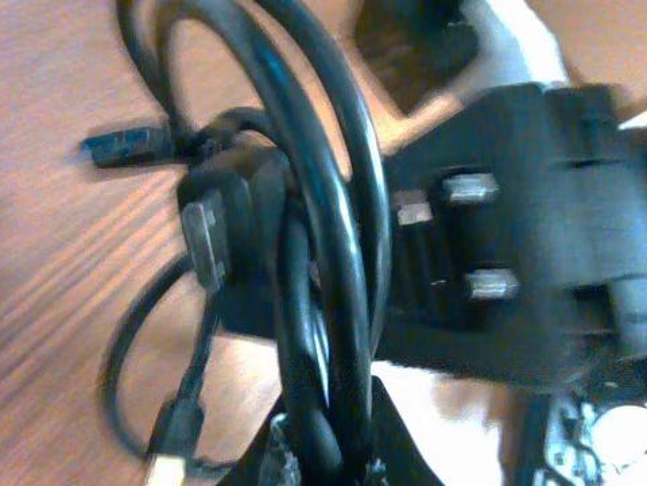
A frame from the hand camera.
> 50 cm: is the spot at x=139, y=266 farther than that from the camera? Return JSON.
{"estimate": false}
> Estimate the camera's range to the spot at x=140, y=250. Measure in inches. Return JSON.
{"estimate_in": 11}
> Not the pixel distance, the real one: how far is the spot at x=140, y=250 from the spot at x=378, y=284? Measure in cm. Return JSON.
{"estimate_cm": 23}
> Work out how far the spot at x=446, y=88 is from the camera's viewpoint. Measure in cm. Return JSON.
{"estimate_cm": 15}
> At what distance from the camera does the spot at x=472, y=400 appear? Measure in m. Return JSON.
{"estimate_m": 0.35}
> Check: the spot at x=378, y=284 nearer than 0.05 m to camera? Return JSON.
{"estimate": false}
